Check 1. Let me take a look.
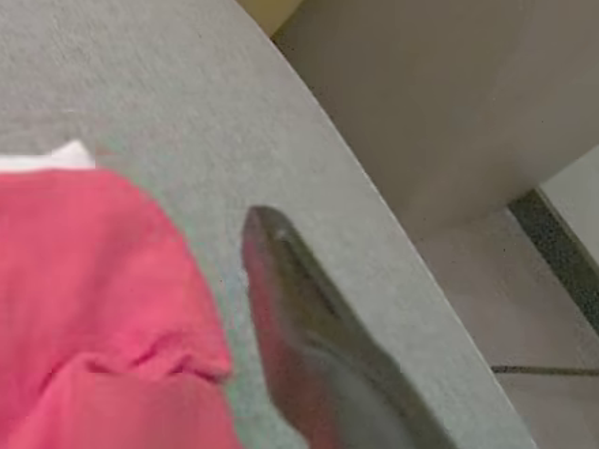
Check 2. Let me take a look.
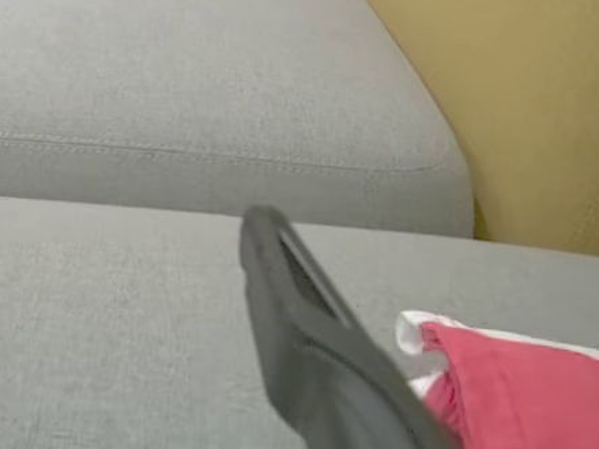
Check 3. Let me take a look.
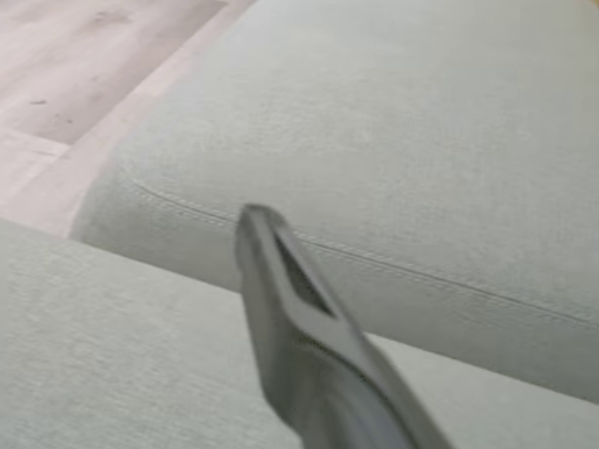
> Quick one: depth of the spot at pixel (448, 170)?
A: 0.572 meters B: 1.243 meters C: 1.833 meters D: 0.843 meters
A
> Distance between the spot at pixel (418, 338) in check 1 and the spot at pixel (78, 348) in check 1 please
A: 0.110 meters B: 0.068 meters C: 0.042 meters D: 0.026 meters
A
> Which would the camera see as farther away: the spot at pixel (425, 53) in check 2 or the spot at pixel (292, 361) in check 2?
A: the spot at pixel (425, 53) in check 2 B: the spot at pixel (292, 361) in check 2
A
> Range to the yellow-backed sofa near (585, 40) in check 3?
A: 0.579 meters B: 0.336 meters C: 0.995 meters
C
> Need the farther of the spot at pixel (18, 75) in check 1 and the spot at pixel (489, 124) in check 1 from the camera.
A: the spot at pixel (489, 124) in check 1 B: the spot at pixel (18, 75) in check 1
A
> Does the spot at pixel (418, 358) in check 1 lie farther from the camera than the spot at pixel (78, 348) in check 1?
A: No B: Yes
B
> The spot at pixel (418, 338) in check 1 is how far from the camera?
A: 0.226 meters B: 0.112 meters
A
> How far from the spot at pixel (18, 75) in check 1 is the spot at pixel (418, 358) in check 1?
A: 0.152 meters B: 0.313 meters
A
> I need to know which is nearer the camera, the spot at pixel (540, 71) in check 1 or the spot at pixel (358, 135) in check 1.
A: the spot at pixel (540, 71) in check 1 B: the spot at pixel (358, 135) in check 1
A
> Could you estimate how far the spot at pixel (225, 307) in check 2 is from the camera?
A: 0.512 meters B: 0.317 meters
B
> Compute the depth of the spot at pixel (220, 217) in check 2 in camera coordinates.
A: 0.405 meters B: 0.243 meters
A
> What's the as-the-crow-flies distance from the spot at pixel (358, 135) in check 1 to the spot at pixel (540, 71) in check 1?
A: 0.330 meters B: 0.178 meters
B
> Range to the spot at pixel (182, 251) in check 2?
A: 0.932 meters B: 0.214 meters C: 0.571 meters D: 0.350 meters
D
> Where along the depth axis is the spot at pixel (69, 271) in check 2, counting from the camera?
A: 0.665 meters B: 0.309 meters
B
